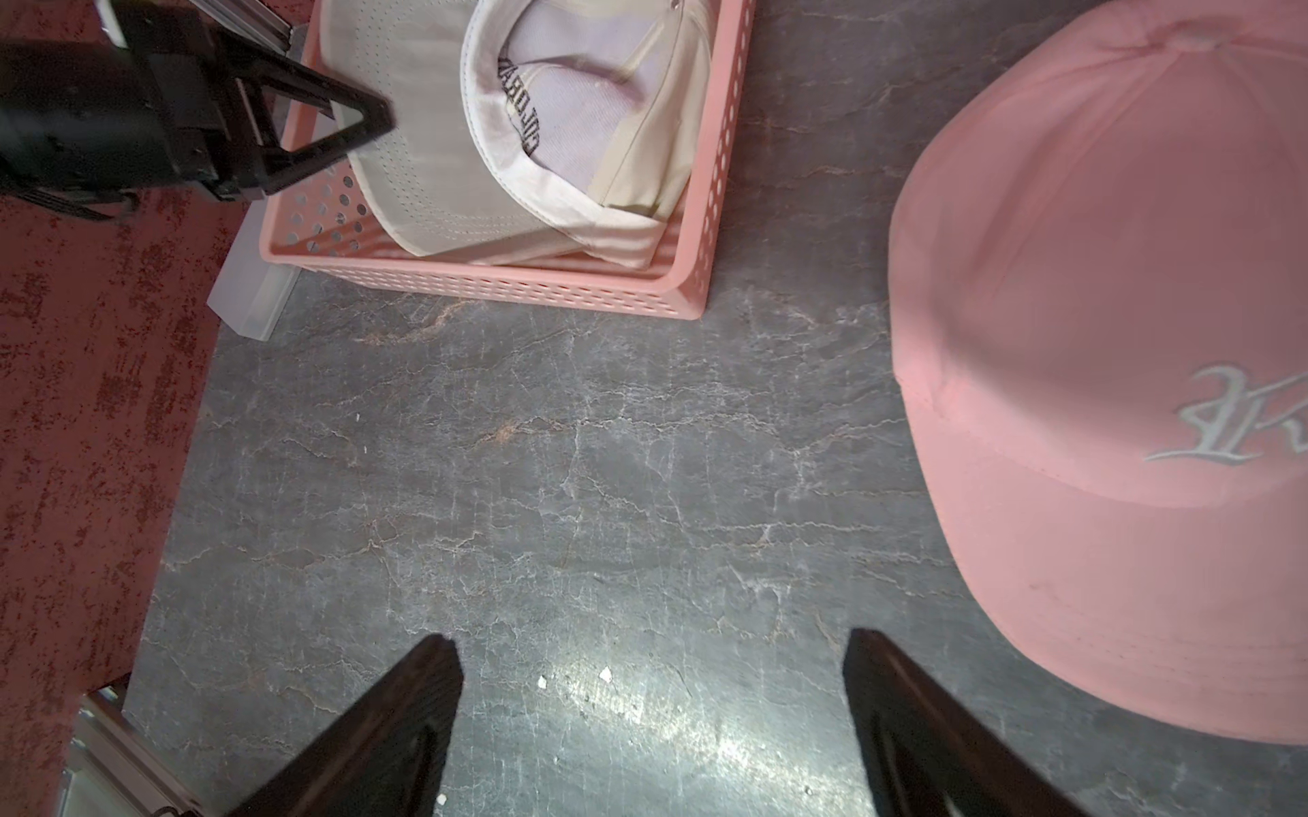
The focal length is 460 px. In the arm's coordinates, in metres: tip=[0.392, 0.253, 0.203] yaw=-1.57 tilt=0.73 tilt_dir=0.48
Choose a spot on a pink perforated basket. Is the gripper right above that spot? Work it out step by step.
Pink perforated basket: pixel (324, 233)
Where the gripper would land: (770, 549)
Error right in the picture: about -0.334 m
Error up in the picture: about 0.216 m
Picture right, in the arm's axes = (cos(yaw), sin(yaw)) = (cos(-1.57), sin(-1.57)) = (0.001, -1.000)
Picture up, in the arm's axes = (-sin(yaw), cos(yaw)) = (1.000, 0.001)
Move = error right * picture right + error up * picture up = -0.334 * (0.001, -1.000) + 0.216 * (1.000, 0.001) = (0.216, 0.334) m
New position = tip + move = (0.392, 0.253) + (0.216, 0.334) = (0.608, 0.587) m
Distance to move = sqrt(0.216^2 + 0.334^2) = 0.398 m
Lined up (within 0.02 m)? 0.398 >= 0.02, so no
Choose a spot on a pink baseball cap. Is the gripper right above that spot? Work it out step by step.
Pink baseball cap: pixel (1101, 222)
Where the gripper would land: (770, 549)
Error right in the picture: about 0.122 m
Error up in the picture: about 0.115 m
Picture right, in the arm's axes = (cos(yaw), sin(yaw)) = (cos(-1.57), sin(-1.57)) = (0.001, -1.000)
Picture up, in the arm's axes = (-sin(yaw), cos(yaw)) = (1.000, 0.001)
Move = error right * picture right + error up * picture up = 0.122 * (0.001, -1.000) + 0.115 * (1.000, 0.001) = (0.115, -0.122) m
New position = tip + move = (0.392, 0.253) + (0.115, -0.122) = (0.507, 0.131) m
Distance to move = sqrt(0.115^2 + (-0.122)^2) = 0.168 m
Lined up (within 0.02 m)? 0.168 >= 0.02, so no
